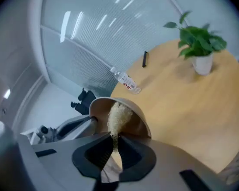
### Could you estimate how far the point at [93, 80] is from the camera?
roughly 135 centimetres

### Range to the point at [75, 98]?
roughly 254 centimetres

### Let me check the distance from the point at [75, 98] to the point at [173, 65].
roughly 317 centimetres

